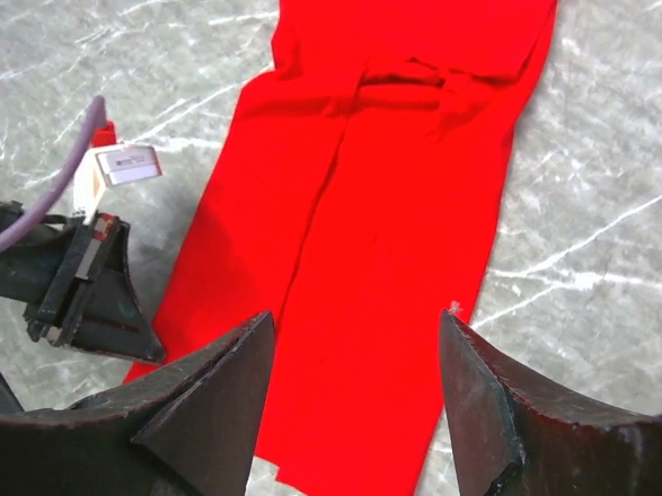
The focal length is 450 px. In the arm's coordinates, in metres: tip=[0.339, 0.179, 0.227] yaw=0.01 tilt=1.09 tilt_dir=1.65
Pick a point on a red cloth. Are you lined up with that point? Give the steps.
Red cloth: pixel (346, 214)
Spot straight below the gripper: (401, 346)
Error right in the picture ≈ -0.045 m
Error up in the picture ≈ 0.110 m
Picture right, in the arm's axes = (cos(yaw), sin(yaw)) = (cos(0.01), sin(0.01)) = (1.000, 0.010)
Picture up, in the arm's axes = (-sin(yaw), cos(yaw)) = (-0.010, 1.000)
Move = error right × picture right + error up × picture up = -0.045 × (1.000, 0.010) + 0.110 × (-0.010, 1.000) = (-0.046, 0.110) m
Target = tip + move = (0.339, 0.179) + (-0.046, 0.110) = (0.293, 0.289) m
Distance to move = √((-0.046)² + 0.110²) = 0.119 m
Lined up (within 0.02 m)? 0.119 ≥ 0.02, so no
